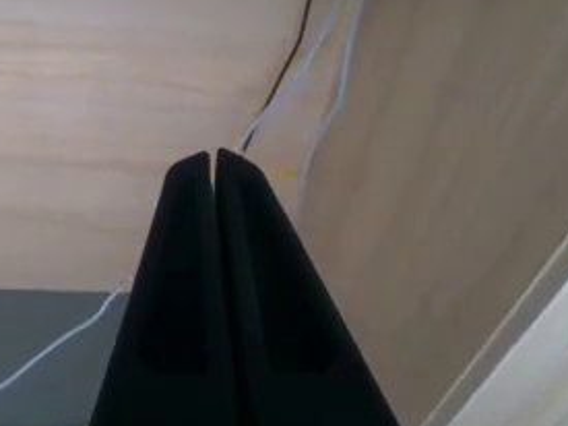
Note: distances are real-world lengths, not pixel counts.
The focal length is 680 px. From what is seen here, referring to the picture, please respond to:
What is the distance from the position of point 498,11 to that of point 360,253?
319 millimetres

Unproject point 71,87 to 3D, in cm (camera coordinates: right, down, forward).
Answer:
(-27.9, -16.0, 85.3)

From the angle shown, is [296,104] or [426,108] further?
[296,104]

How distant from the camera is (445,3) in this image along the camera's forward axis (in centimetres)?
62.6

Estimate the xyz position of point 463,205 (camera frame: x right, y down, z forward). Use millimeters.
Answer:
(135, -5, 576)

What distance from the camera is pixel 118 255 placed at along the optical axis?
1093 millimetres

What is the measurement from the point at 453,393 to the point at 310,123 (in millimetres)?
449

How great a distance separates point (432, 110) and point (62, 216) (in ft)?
2.006

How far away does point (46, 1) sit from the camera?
0.763 meters

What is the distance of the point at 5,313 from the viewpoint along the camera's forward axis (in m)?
1.074

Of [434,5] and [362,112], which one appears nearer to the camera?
[434,5]

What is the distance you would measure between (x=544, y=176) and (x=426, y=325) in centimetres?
19.3

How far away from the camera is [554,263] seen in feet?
1.550

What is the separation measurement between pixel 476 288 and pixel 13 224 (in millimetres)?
731

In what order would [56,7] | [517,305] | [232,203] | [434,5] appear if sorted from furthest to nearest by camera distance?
1. [56,7]
2. [434,5]
3. [517,305]
4. [232,203]

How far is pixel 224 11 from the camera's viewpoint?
2.638ft

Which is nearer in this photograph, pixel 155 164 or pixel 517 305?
pixel 517 305

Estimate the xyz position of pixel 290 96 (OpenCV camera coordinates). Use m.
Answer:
(0.000, -0.147, 0.890)

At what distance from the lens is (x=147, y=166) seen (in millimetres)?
967

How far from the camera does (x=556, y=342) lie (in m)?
0.508

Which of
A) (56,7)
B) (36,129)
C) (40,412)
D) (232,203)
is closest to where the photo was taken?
(232,203)

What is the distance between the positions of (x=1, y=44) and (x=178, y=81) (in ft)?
0.743

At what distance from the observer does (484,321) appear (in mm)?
537
